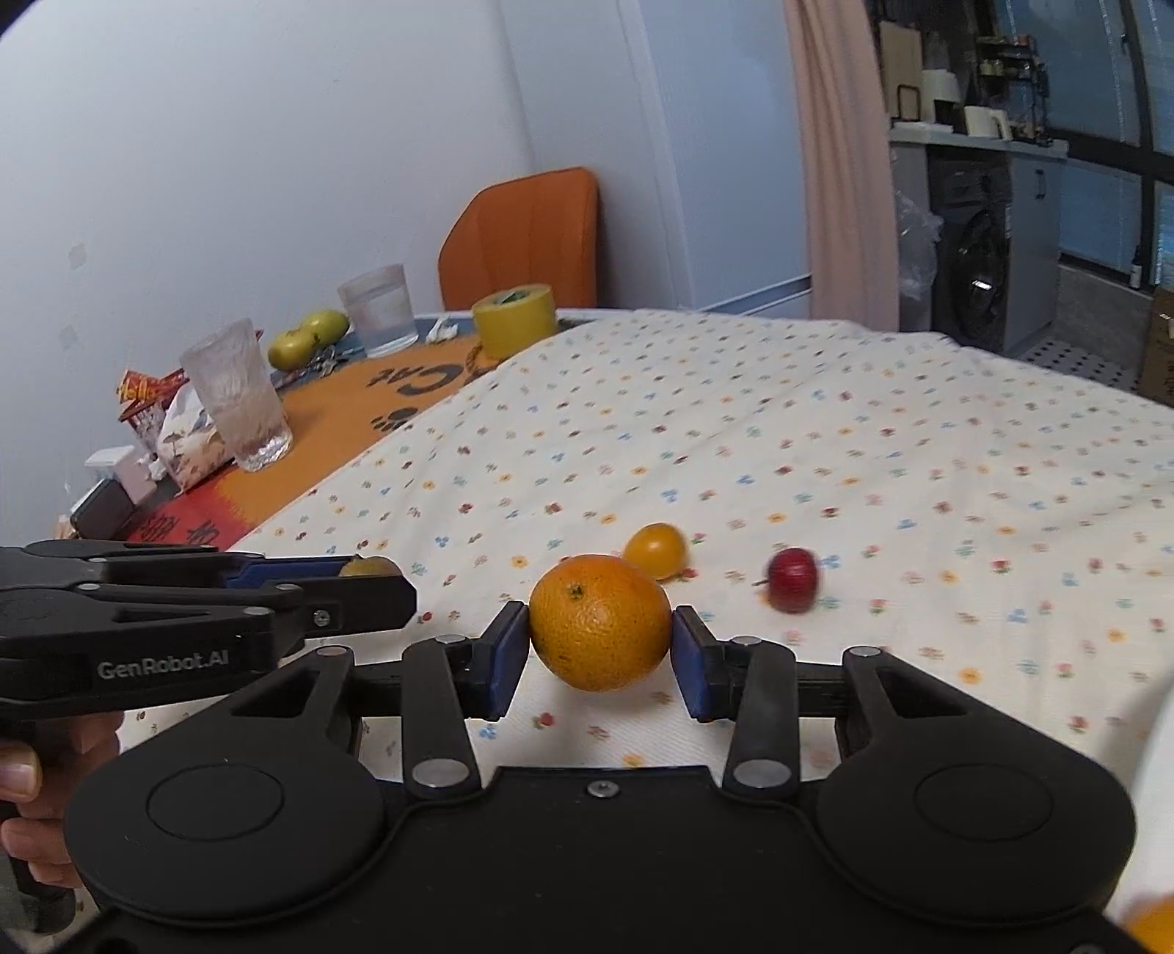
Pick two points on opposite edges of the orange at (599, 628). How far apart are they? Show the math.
Actual size ≈ 3.6 cm
Endpoints: (599, 555), (599, 692)
Size in pixels = 692 - 555 = 137 px
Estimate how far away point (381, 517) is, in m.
0.31
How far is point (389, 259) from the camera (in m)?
1.15
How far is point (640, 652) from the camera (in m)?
0.13
